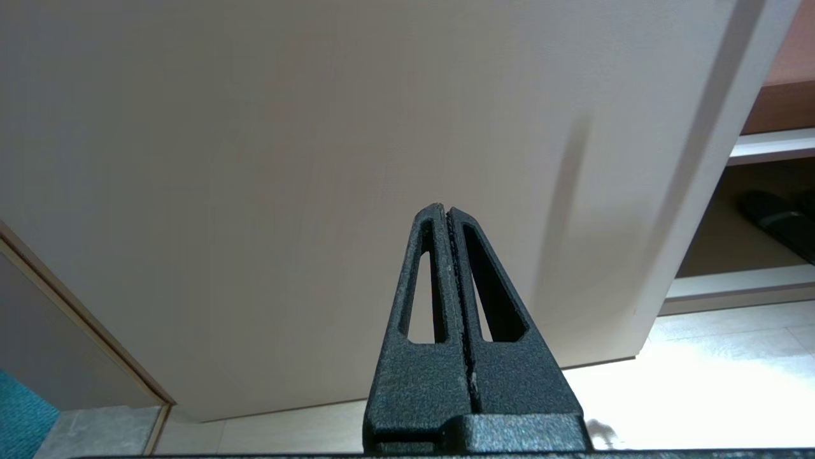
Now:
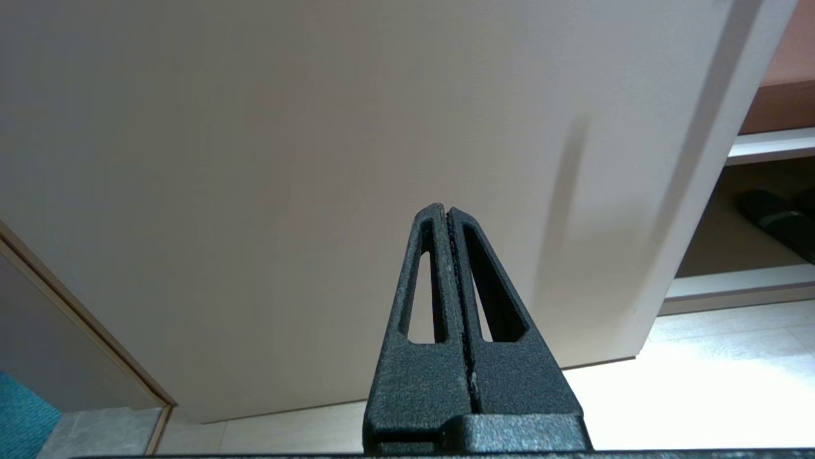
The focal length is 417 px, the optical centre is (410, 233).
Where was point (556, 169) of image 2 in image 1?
[557, 169]
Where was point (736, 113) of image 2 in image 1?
[738, 113]
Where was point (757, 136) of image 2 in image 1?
[759, 136]
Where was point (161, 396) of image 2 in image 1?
[160, 395]
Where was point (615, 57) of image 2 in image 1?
[617, 57]
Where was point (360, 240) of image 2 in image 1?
[359, 240]
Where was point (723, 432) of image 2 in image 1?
[722, 433]
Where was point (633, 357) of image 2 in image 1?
[632, 357]
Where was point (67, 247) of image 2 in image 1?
[66, 246]
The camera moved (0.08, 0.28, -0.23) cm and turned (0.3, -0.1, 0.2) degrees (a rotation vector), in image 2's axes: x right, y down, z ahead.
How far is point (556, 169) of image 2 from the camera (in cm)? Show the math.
In image 1: (557, 169)
Lens distortion: small
Without the rotation = (557, 169) rotated by (-0.3, 0.1, -0.2) degrees = (557, 171)
Parallax in y = 171 - 169 = 2 px, too small to triangulate
Depth ≈ 54.2 cm
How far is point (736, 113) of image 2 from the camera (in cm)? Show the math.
In image 1: (738, 113)
Lens distortion: small
Without the rotation = (738, 113) rotated by (-0.3, 0.1, -0.2) degrees = (738, 114)
Parallax in x = 738 - 736 = 2 px, too small to triangulate
Depth ≈ 52.3 cm
